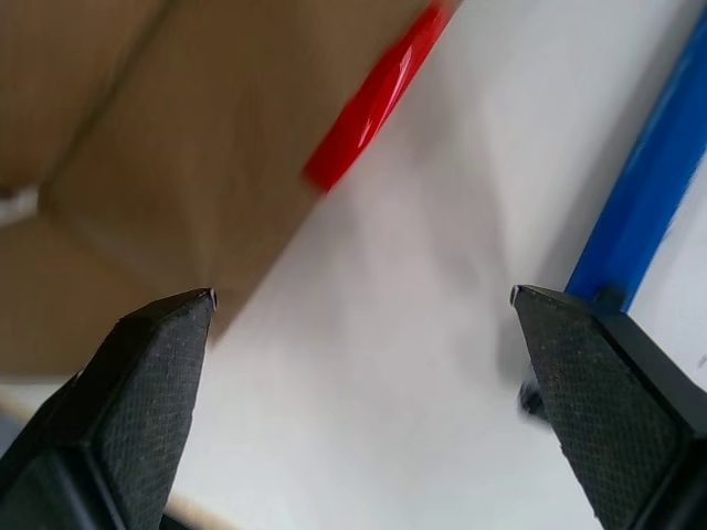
the spot at (420,407) depth (from camera): 4.5 in
far object the spot at (665,415) vs the cutter near (652,188): The cutter near (652,188)
the spot at (608,160) range from camera: 4.1 in
the spot at (220,261) depth from viewpoint: 4.3 in
the spot at (682,510) vs the spot at (453,262) farther: The spot at (453,262)
camera range to the spot at (373,320): 4.4 in
